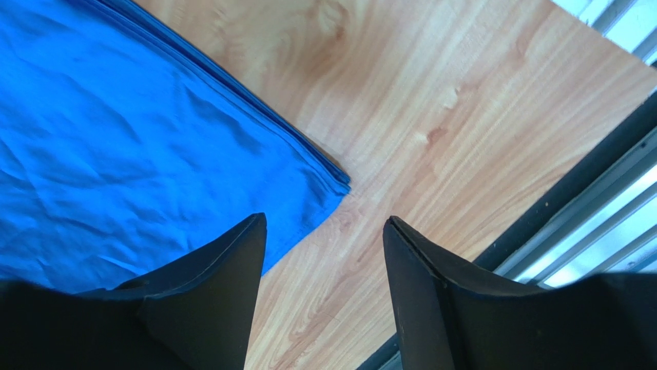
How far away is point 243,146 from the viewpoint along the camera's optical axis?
0.193m

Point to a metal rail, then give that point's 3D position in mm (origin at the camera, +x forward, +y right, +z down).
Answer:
(586,192), at (223, 178, 6)

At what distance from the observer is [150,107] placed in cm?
18.2

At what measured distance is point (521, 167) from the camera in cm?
19.6

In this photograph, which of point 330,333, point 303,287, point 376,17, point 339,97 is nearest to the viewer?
point 376,17

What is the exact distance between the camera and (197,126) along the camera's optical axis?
18.8 cm

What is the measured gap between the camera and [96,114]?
0.186 meters

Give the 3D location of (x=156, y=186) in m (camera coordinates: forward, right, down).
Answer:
(0.212, -0.108, 0.002)

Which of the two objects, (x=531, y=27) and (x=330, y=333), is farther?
(x=330, y=333)

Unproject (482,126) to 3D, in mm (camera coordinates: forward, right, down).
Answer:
(183, 88, -32)

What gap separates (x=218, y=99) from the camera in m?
0.178

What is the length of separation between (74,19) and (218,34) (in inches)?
2.77

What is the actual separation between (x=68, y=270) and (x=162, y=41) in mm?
208

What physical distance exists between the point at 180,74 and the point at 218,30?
0.032m

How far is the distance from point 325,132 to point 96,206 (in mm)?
165

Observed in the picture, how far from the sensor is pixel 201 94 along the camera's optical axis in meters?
0.177

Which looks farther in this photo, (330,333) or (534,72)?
(330,333)

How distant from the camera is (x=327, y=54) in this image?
165 mm
